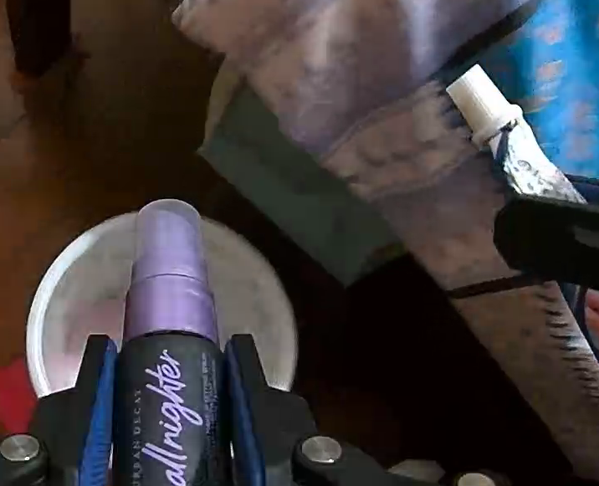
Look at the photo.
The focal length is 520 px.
Can you tell if the spot at (165, 407) is closer to the camera than the spot at (382, 205)? (yes/no)
yes
Please verify whether the lens is less than 30 cm from the spot at (331, 256). (yes/no)
no
Range to the spot at (123, 414)? Tell me briefly.
Roughly 9.7 cm from the viewpoint.
In this picture, how far from the camera is the spot at (348, 401)? Tell me briefly.
About 57.5 cm.
Where along the depth axis is the spot at (304, 18), counting from the camera? Tell me briefly.
21.3 cm, roughly.
What is the Euclidean distance between the spot at (331, 256) and the spot at (165, 407)? Tell me briefly.
roughly 50.1 cm
distance from camera to the spot at (466, 38)? Tell me briefly.
It's about 21.1 cm away.
Taking depth into account, what's the distance between the spot at (348, 401) and the spot at (382, 205)? Tell me briefly.
About 35.0 cm.
